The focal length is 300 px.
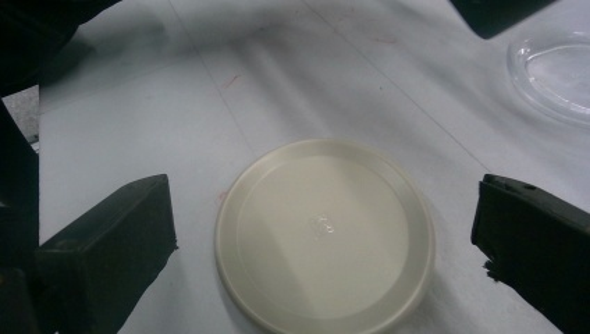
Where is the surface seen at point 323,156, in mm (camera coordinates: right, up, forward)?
(12, 4, 130)

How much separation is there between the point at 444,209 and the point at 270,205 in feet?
0.250

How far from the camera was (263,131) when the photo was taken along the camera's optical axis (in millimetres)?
166

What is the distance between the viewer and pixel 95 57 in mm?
215

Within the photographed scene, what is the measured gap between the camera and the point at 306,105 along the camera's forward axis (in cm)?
17.4

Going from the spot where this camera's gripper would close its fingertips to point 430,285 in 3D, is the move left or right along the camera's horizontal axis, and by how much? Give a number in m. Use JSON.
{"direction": "right", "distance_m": 0.043}

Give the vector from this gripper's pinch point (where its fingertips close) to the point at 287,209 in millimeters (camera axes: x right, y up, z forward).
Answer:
(-12, -10, 5)

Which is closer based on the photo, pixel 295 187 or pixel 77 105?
pixel 295 187

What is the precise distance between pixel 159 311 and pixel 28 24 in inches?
6.49

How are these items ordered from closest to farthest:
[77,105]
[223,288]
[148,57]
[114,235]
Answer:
[114,235] → [223,288] → [77,105] → [148,57]

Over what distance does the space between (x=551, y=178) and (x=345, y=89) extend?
10.8 centimetres

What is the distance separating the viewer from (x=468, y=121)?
15.7 centimetres

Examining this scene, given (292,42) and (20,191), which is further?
(292,42)

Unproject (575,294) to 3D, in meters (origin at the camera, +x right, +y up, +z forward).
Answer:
(0.056, -0.025, 0.060)

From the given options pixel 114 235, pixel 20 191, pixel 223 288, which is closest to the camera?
pixel 114 235

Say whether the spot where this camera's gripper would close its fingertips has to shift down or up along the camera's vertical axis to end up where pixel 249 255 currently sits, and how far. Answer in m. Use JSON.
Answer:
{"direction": "down", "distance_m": 0.025}

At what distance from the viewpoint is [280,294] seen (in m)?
0.100

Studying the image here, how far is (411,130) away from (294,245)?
91mm

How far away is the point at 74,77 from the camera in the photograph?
0.671 feet

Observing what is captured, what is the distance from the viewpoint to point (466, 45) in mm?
190

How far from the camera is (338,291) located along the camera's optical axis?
0.325 ft

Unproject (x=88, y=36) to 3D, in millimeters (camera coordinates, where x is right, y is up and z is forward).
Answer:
(-158, 100, 230)

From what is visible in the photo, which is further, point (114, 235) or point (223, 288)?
point (223, 288)

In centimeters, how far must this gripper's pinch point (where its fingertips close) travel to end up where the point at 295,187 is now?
1.3

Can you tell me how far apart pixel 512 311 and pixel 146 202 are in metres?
0.127

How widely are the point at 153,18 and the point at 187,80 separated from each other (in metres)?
0.086

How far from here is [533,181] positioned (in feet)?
0.443
